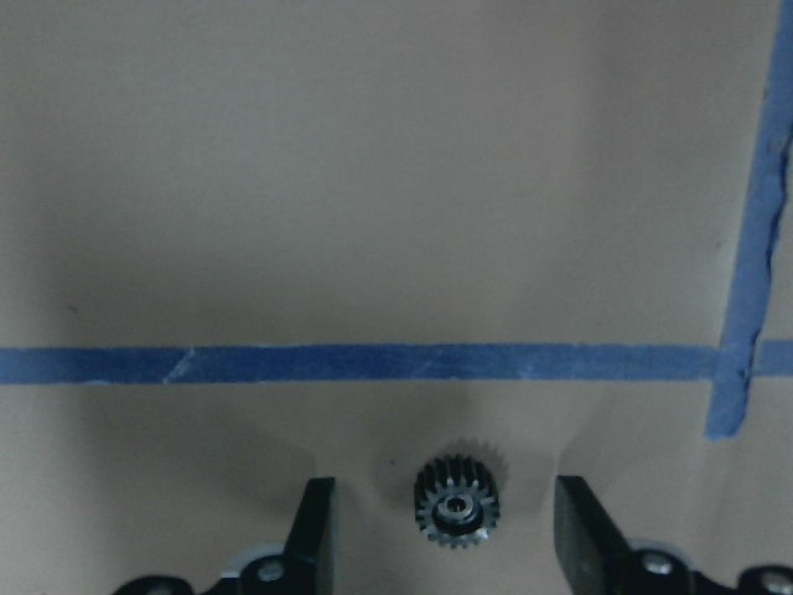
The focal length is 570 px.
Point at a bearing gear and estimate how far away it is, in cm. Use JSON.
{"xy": [455, 486], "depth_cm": 14.6}
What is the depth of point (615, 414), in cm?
14.9
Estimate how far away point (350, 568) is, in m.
0.16
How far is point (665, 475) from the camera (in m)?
0.15
